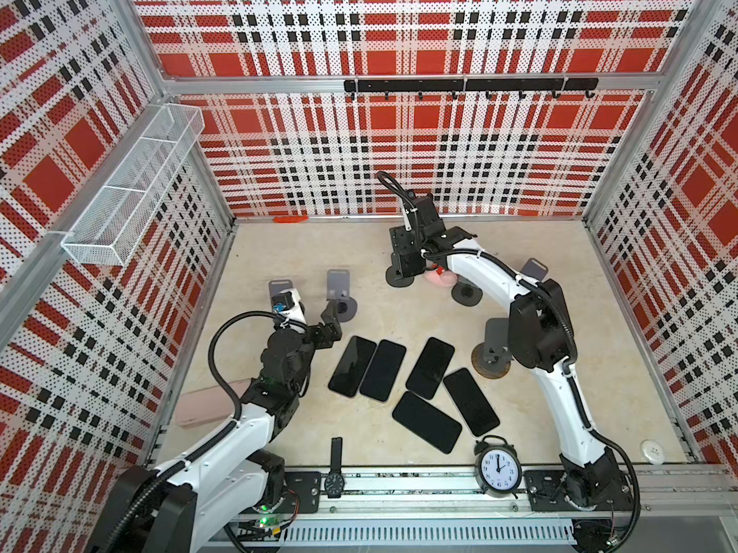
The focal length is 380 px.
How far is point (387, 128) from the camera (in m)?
1.04
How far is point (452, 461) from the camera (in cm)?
78.9
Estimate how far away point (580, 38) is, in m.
0.85
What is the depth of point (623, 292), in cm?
110.5
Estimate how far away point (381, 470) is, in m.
0.78
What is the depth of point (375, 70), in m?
0.91
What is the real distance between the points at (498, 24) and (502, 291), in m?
0.60
